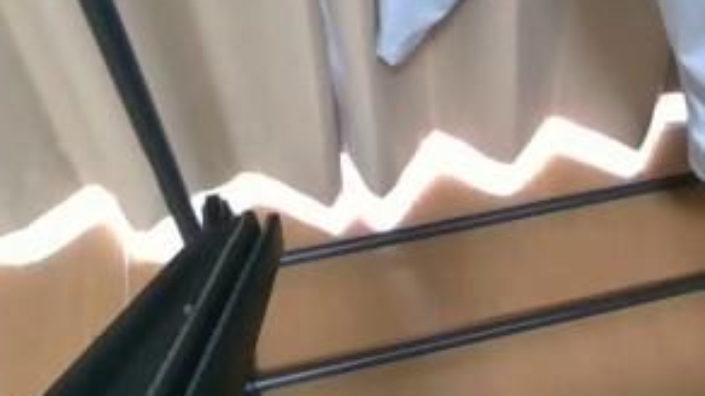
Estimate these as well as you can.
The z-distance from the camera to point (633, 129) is one hundred three centimetres.
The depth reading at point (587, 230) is one hundred centimetres.
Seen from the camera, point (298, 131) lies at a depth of ninety-six centimetres.
